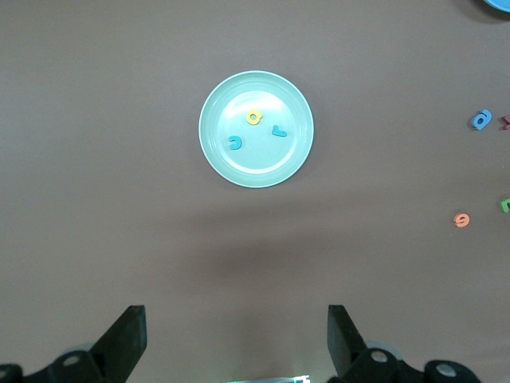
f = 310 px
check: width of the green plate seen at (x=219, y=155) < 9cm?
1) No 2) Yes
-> 1
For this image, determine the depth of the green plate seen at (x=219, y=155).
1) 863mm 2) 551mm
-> 2
